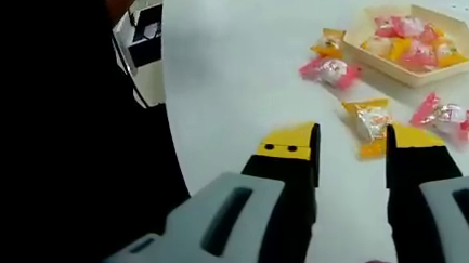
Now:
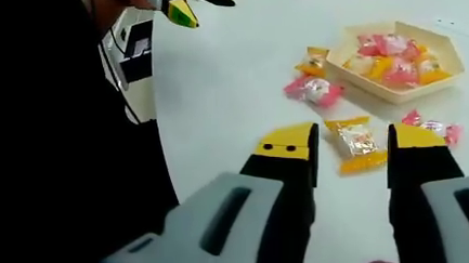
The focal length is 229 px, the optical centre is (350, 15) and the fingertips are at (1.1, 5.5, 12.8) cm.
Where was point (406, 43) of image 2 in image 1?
[423, 26]
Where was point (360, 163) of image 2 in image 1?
[379, 147]
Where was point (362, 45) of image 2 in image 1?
[379, 27]
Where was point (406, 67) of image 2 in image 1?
[424, 50]
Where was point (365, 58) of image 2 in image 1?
[382, 40]
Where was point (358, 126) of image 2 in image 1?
[377, 108]
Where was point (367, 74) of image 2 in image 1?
[386, 55]
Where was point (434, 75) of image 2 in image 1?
[452, 58]
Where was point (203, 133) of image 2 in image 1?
[216, 116]
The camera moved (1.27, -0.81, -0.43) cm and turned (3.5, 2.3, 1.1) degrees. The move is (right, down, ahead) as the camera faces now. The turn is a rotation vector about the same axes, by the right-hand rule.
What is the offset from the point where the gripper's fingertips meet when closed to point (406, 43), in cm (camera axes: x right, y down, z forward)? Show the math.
Same point in image 1: (423, 26)
Lens distortion: small
Without the rotation = (423, 26) rotated by (-3.5, -2.3, -1.1) degrees = (414, 39)
Parallax in x = 414 - 406 = 8 px, too small to triangulate
Depth ≈ 33.8 cm
Right of the camera ≈ 8.5 cm
Down from the camera ≈ 4.3 cm
Offset = (right, down, depth) - fingertips = (8.5, 4.3, 33.8) - (1.1, 5.5, 12.8) = (7.4, -1.2, 21.0) cm
If I closed now, would that point be between the fingertips? no
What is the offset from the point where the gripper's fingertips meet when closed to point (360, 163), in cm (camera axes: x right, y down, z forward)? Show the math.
Same point in image 1: (379, 147)
Lens distortion: too large to triangulate
Depth ≈ 17.7 cm
Right of the camera ≈ 0.9 cm
Down from the camera ≈ 13.6 cm
Offset = (right, down, depth) - fingertips = (0.9, 13.6, 17.7) - (1.1, 5.5, 12.8) = (-0.2, 8.1, 4.9) cm
If I closed now, would that point be between the fingertips? no
